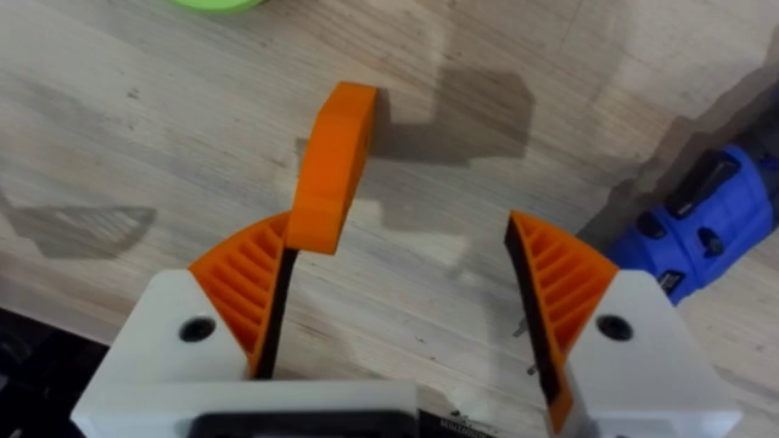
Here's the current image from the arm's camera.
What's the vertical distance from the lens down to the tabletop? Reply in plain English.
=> It's 22.4 centimeters up.
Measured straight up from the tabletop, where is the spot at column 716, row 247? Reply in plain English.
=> Its height is 4.1 centimeters.
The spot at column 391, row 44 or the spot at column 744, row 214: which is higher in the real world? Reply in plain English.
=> The spot at column 744, row 214 is higher.
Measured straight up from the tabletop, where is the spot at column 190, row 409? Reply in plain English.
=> Its height is 17.8 centimeters.
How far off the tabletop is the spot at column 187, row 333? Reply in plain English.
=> It's 15.8 centimeters up.
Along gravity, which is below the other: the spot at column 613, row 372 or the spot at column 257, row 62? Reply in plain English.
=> The spot at column 257, row 62 is lower.
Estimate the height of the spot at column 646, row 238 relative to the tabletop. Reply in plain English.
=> Its height is 3.2 centimeters.
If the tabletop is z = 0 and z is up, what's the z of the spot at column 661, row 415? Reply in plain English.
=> It's 18.0 centimeters up.
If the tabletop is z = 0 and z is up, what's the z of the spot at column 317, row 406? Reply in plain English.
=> Its height is 17.4 centimeters.
